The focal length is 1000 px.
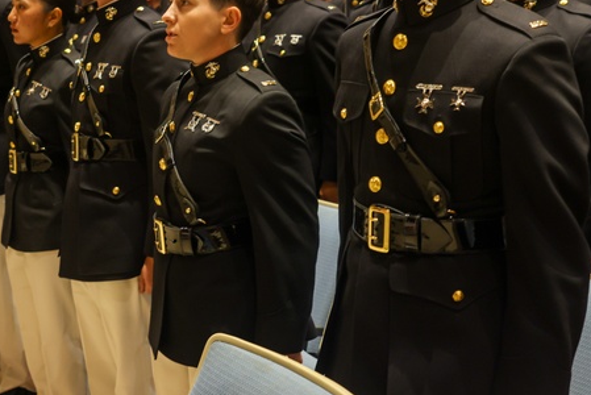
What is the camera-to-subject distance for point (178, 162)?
2.25 meters

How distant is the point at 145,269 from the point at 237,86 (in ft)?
2.25

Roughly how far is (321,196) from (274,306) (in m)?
1.93

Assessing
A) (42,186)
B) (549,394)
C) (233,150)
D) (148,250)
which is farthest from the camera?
(42,186)

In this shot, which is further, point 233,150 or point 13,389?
point 13,389

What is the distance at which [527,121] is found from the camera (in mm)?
1585

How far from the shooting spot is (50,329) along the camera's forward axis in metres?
3.13

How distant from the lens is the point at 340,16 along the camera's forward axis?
140 inches

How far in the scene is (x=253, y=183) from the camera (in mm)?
2156

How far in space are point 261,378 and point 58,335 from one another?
1.84 m

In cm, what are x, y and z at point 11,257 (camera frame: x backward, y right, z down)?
(-321, -93, 20)

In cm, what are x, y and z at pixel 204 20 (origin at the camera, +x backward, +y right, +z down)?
(-226, -21, -41)

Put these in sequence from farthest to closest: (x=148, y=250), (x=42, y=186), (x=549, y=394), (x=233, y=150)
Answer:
(x=42, y=186)
(x=148, y=250)
(x=233, y=150)
(x=549, y=394)

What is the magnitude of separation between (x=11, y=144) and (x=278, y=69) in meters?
0.99

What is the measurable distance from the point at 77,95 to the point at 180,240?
88 cm

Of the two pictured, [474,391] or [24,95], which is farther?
[24,95]

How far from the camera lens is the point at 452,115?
163 cm

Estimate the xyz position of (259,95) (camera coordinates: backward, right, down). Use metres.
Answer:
(-2.18, -0.08, -0.22)

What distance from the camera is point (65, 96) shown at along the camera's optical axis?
3.08 metres

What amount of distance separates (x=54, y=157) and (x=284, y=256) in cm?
124

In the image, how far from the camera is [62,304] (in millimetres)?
3151

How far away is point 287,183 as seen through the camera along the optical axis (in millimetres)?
2177

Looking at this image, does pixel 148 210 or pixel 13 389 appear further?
pixel 13 389
